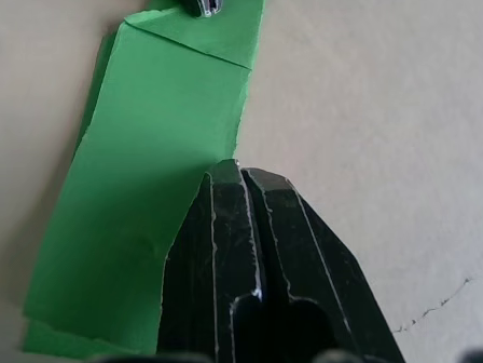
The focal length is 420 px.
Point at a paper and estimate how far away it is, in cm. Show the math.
Pixel: (168, 89)
Opposite edges: (82, 121), (216, 162)
Apparent size = sqrt((216 - 82)**2 + (162 - 121)**2) = 140 px
Physical size ~ 3.2 cm
Distance from the camera = focal length * physical size / apparent size = 420 * 3.2 / 140 = 9.6 cm
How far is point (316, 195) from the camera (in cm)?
10.3
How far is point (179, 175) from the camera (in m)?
0.098
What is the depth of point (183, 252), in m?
0.068
